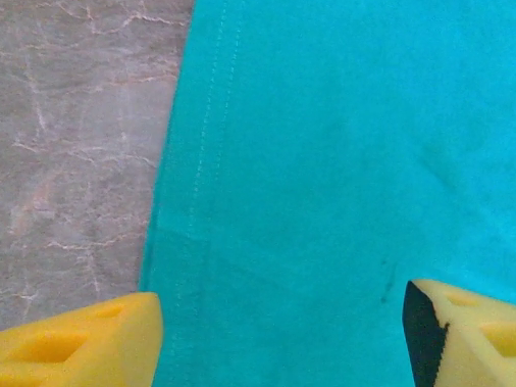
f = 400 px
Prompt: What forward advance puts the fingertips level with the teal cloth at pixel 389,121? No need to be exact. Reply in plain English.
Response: The teal cloth at pixel 389,121 lies ahead of the gripper tips, along the gripper axis, by 8 cm.

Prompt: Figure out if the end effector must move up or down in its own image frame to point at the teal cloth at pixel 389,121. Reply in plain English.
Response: In the camera picture, the vertical way to aim at the teal cloth at pixel 389,121 is up.

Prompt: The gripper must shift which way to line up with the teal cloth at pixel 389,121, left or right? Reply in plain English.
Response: In this image, the teal cloth at pixel 389,121 sits on the gripper's right.

